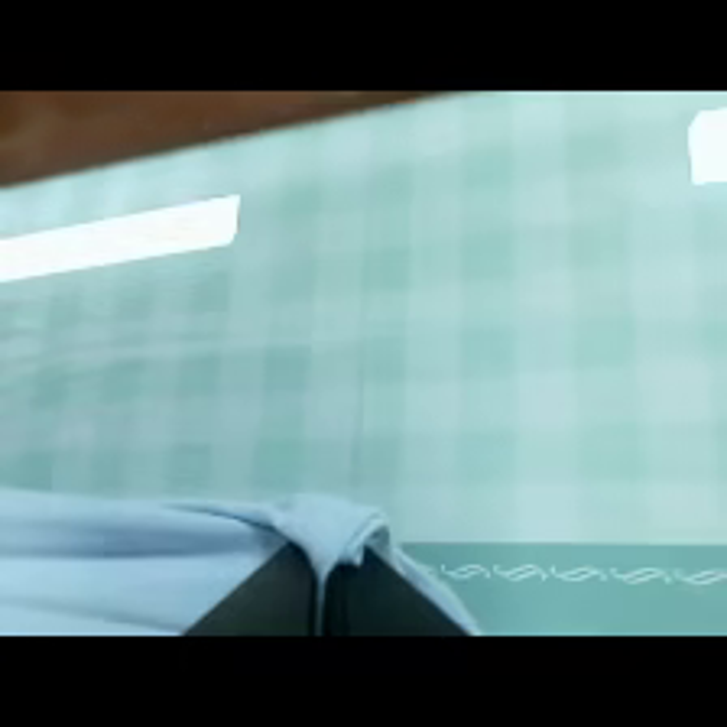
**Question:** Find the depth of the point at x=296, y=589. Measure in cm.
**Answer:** Approximately 15.2 cm.

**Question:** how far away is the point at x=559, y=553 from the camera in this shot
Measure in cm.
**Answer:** It's roughly 47.8 cm from the lens.

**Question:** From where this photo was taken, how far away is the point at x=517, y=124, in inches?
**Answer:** Somewhere near 23.3 in.

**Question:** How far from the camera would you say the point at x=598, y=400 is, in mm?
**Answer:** It's 503 mm away.

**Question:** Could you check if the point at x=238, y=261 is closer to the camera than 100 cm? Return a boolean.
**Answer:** True

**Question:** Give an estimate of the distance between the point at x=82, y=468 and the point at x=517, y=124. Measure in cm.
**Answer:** Approximately 45.2 cm.

